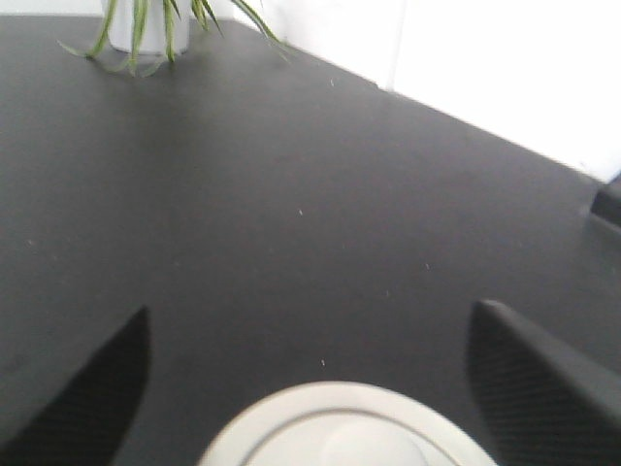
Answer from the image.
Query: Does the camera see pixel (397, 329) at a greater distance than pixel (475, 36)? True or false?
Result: False
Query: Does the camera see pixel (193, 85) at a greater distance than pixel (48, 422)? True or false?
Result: True
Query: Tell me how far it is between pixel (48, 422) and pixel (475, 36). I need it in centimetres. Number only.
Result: 68.3
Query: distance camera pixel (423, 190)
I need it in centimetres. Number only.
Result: 51.7
